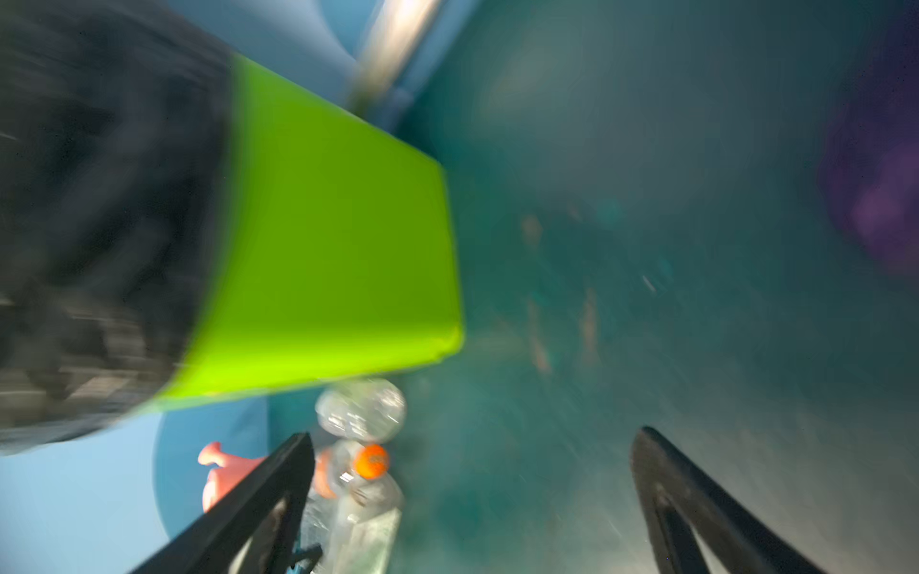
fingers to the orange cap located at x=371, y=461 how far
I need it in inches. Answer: approx. 13.1in
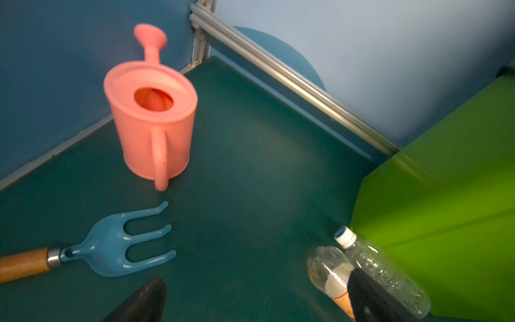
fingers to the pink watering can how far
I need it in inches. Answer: approx. 8.8in
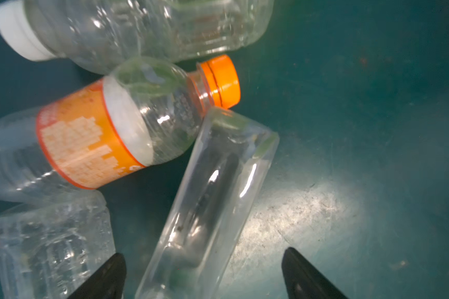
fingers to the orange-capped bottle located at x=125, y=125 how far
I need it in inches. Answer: approx. 3.0in
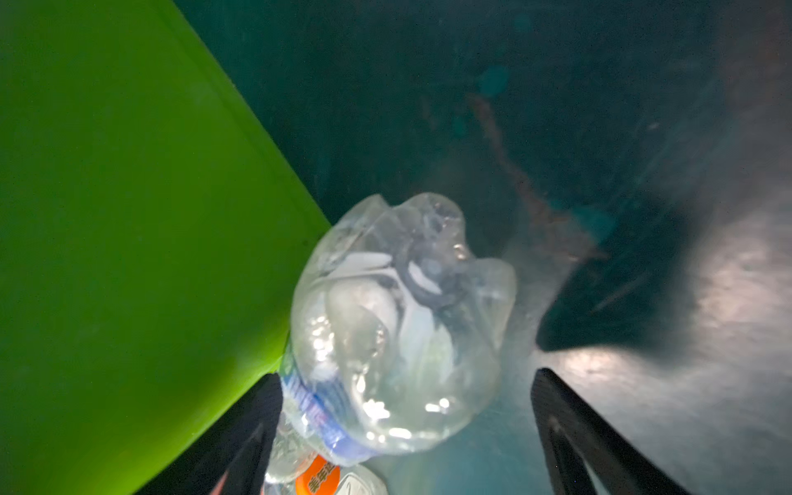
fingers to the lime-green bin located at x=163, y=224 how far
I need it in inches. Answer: approx. 3.7in
